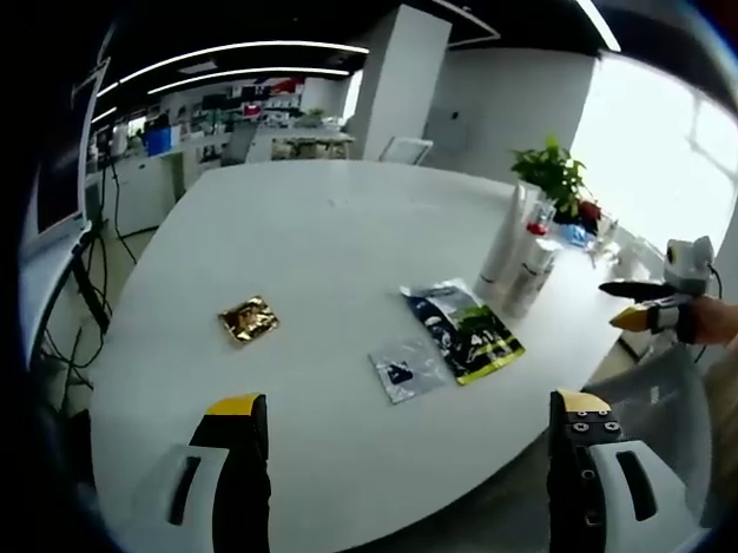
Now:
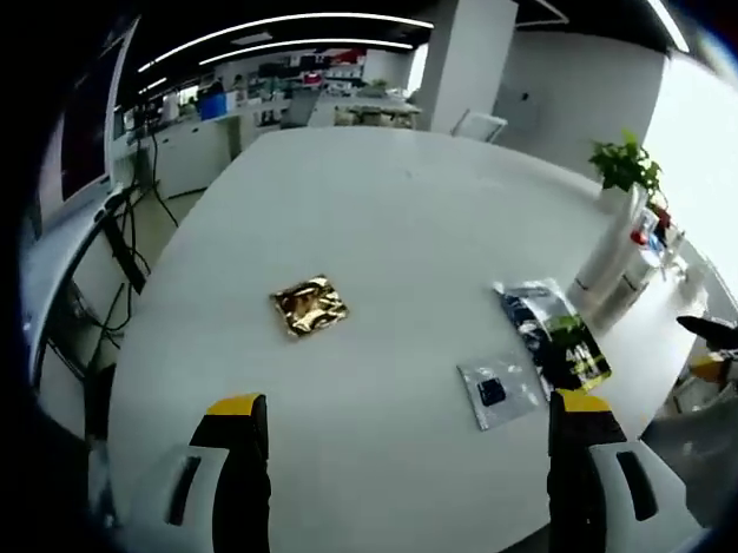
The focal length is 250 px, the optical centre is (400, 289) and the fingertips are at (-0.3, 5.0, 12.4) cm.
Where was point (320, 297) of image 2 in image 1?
[256, 312]
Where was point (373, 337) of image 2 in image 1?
[299, 339]
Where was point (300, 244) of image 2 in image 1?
[239, 272]
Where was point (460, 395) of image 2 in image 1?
[371, 377]
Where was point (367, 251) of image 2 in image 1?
[294, 273]
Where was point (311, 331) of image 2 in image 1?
[251, 339]
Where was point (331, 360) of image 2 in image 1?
[268, 359]
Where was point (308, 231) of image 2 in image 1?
[246, 261]
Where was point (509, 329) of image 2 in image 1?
[416, 323]
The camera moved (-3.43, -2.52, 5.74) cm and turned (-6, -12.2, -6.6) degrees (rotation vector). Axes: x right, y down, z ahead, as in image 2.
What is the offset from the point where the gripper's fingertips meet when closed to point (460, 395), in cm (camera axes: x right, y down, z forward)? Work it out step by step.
In image 1: (371, 377)
Lens distortion: too large to triangulate
Depth ≈ 18.7 cm
Right of the camera ≈ 4.9 cm
Down from the camera ≈ 8.7 cm
Offset = (right, down, depth) − fingertips = (4.9, 8.7, 18.7) − (-0.3, 5.0, 12.4) = (5.2, 3.7, 6.3) cm
Would the fingertips close on that exact spot? no
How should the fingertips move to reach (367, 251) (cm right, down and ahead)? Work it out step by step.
In image 1: (294, 273)
Lens distortion: too large to triangulate
Depth ≈ 29.3 cm
Right of the camera = (x − centre x) × depth / focal length = (367 − 400) × 29.3 / 250 = -3.9 cm
Down from the camera = (y − centre y) × depth / focal length = (251 − 289) × 29.3 / 250 = -4.5 cm
Offset = (right, down, depth) − fingertips = (-3.9, -4.5, 29.3) − (-0.3, 5.0, 12.4) = (-3.6, -9.5, 16.9) cm
Would the fingertips close on that exact spot? no
